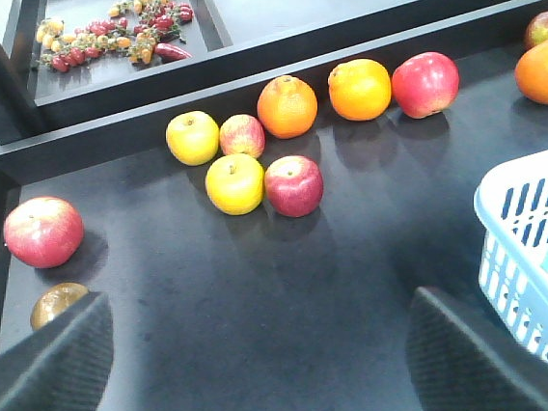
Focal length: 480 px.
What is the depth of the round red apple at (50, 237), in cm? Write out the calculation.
True span ≈ 9.4 cm
Edges: (18, 205), (70, 257)
Span in the image = √((70 − 18)² + (257 − 205)²) = 74 px
Depth = focal length × true span ÷ span in the image = 480 × 9.4 ÷ 74 = 61.0 cm
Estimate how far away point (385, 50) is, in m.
0.778
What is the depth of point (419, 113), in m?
0.712
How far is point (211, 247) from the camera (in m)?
0.633
